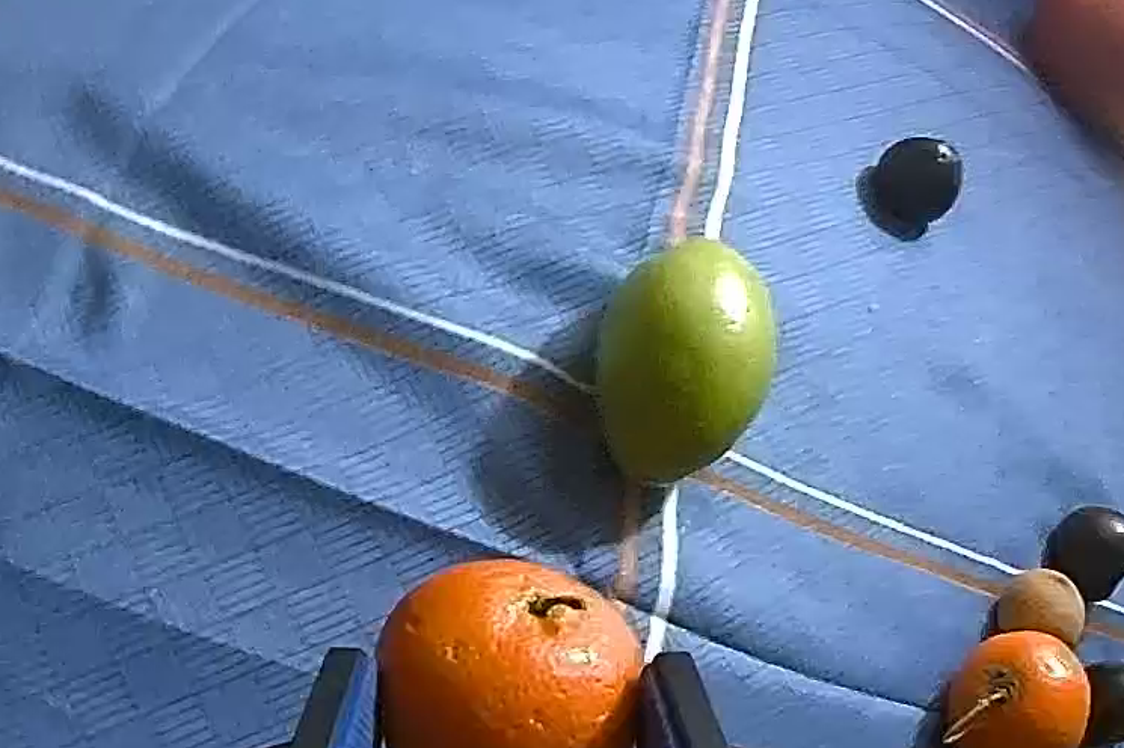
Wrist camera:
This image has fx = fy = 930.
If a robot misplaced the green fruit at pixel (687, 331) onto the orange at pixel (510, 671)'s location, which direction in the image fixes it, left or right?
Right
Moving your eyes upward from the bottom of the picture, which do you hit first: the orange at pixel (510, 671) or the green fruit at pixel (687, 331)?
The orange
